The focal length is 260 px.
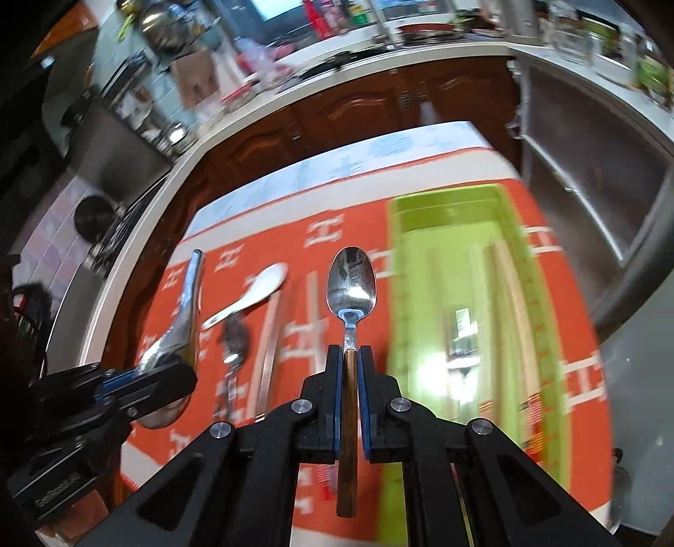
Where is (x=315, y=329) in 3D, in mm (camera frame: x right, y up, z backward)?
(-22, -57, -261)

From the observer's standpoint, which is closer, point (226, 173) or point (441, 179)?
point (441, 179)

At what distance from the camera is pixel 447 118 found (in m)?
0.694

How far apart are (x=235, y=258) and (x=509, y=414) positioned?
0.407 metres

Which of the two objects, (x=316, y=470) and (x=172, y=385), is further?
(x=316, y=470)

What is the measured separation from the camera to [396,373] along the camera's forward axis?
0.525 ft

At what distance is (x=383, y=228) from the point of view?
30.5 centimetres

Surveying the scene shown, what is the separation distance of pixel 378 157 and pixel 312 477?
45.0 centimetres

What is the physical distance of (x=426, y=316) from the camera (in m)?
0.221

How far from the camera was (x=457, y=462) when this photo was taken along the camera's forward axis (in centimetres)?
5.7

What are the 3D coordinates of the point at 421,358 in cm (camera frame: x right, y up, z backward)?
(7.0, -7.0, -20.2)

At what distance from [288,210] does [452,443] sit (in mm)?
398

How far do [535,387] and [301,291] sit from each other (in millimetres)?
255

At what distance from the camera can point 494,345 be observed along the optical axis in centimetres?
18.1

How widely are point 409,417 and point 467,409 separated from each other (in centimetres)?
13.5

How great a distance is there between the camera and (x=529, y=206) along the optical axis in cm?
24.0

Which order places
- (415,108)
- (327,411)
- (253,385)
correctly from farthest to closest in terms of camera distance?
(415,108), (253,385), (327,411)

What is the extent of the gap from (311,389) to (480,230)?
0.246 metres

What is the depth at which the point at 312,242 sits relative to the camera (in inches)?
13.43

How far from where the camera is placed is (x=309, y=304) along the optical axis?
0.929ft

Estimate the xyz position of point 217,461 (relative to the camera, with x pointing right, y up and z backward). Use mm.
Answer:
(-31, -47, -49)

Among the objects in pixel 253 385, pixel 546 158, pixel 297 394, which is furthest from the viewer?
pixel 546 158
